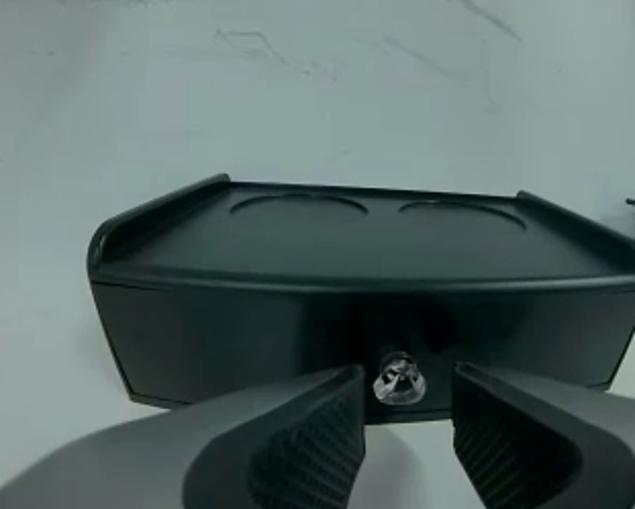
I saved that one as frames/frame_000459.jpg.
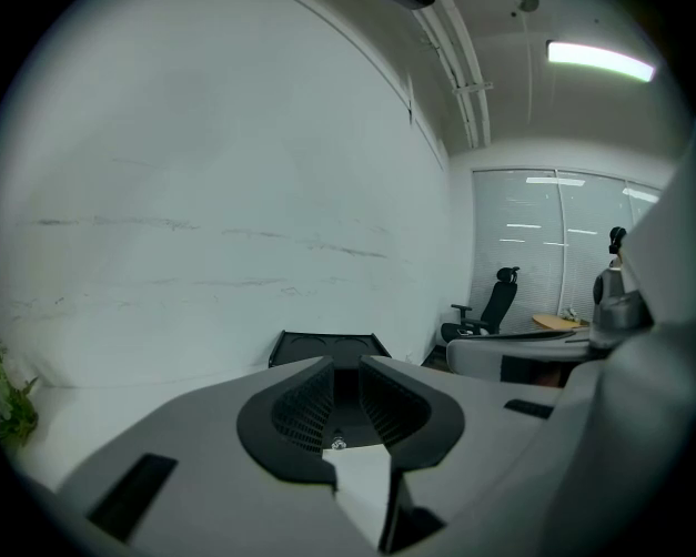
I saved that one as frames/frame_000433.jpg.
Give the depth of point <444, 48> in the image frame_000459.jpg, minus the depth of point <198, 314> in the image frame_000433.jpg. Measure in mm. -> 45 millimeters
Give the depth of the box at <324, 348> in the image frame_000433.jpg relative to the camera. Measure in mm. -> 346 millimeters
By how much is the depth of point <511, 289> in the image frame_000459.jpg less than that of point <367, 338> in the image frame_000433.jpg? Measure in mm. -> 317 millimeters
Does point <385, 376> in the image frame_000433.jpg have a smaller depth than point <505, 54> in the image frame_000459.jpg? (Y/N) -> Y
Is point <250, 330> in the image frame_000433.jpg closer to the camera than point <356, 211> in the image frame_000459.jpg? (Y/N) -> N
